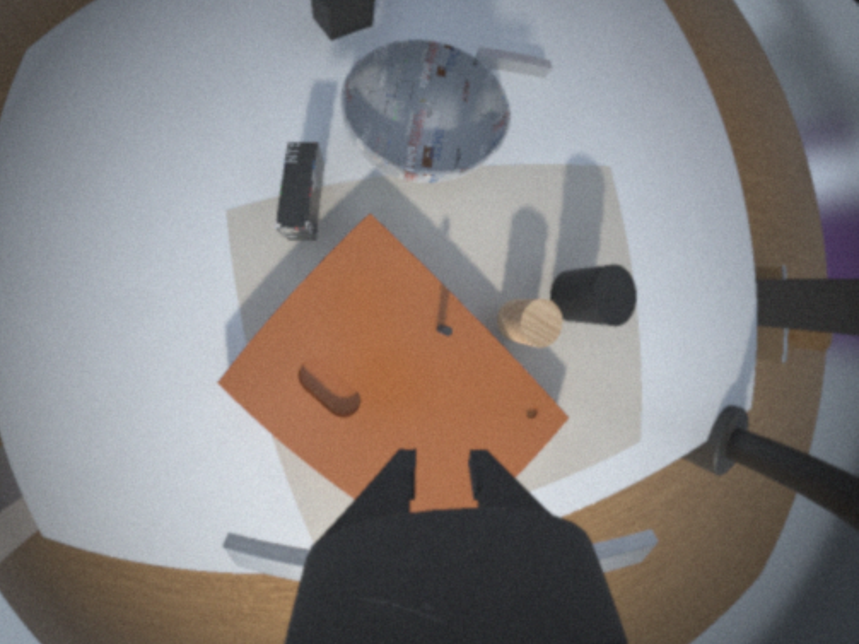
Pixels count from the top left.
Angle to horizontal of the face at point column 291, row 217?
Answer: 1 deg.
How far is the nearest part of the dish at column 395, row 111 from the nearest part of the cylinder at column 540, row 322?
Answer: 3.4 inches.
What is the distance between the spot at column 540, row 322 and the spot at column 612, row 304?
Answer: 1.9 inches.
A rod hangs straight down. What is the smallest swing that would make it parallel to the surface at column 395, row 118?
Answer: 90 deg.
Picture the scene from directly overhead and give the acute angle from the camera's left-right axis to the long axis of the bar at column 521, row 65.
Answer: 5 deg.
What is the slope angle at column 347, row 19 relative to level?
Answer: 90 deg.
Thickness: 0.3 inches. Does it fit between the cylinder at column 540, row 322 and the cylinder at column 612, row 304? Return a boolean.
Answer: True
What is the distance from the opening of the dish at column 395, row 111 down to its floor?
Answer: 0.8 inches.
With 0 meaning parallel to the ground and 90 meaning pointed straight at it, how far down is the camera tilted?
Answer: 79 deg.
